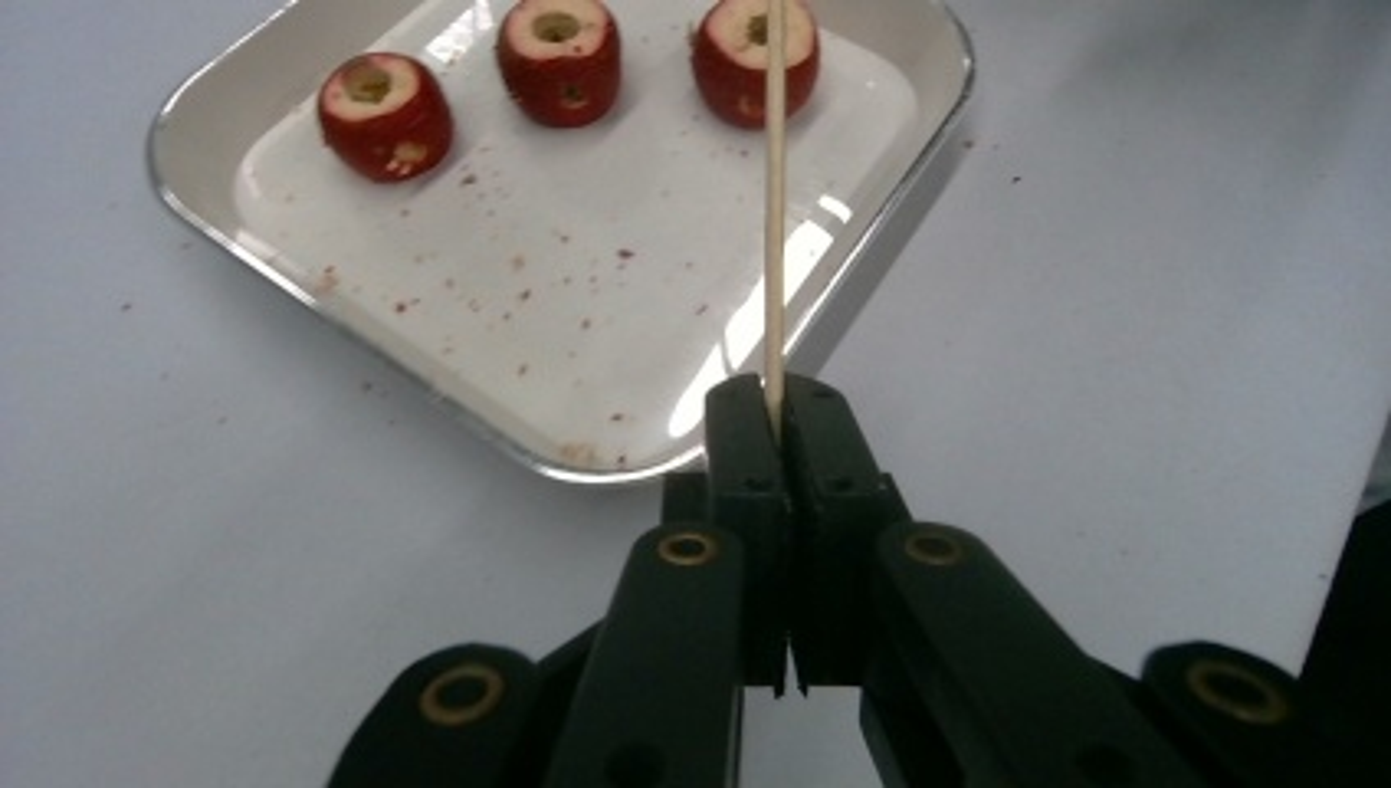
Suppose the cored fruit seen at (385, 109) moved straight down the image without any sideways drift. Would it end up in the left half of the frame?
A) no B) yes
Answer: B
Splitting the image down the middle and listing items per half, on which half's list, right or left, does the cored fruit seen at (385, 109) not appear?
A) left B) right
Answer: B
